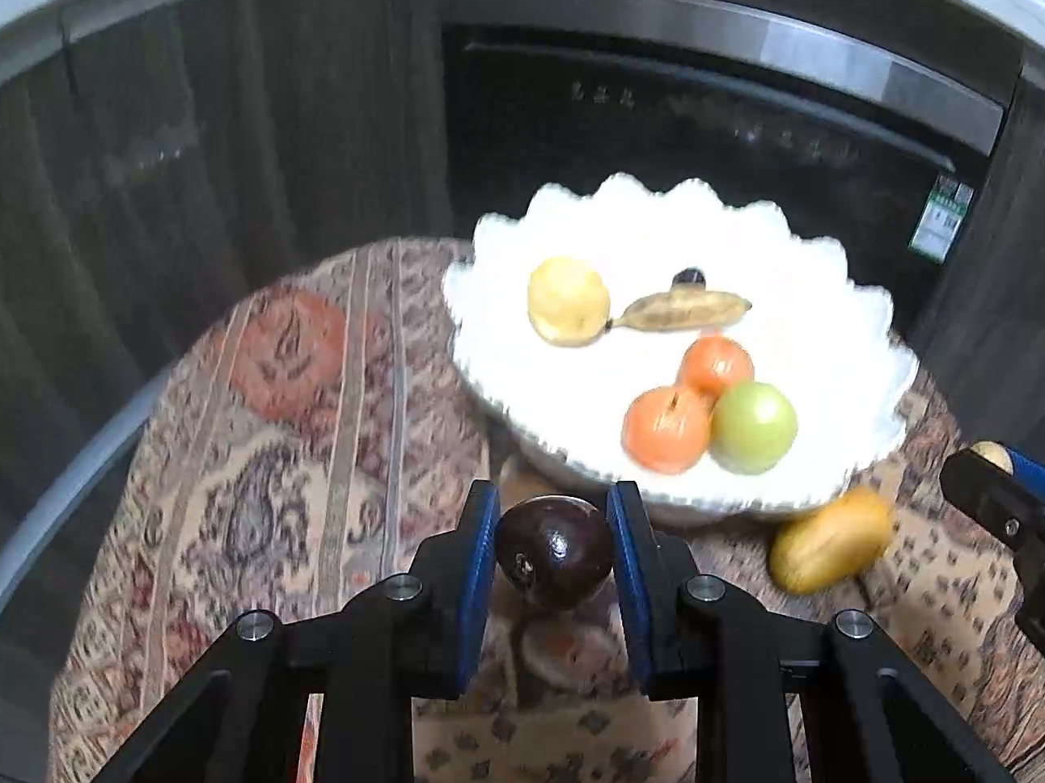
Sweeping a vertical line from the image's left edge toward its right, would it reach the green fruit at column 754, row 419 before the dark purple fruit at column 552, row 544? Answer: no
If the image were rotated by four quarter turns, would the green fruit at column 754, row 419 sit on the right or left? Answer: right
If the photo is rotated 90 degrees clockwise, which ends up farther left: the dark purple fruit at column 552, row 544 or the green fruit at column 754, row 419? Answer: the dark purple fruit
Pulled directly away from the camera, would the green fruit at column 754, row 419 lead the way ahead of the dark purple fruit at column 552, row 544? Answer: yes
